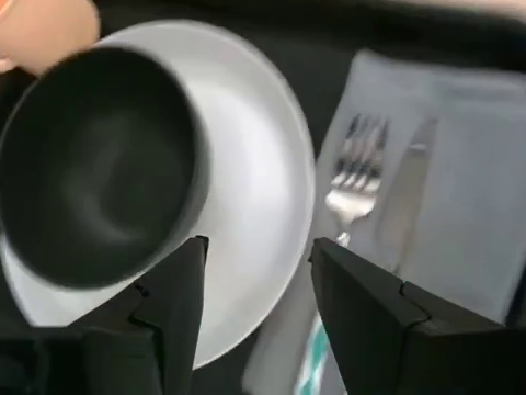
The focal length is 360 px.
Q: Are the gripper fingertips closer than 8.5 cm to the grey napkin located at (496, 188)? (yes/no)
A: no
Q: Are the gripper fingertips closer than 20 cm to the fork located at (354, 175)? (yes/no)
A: yes
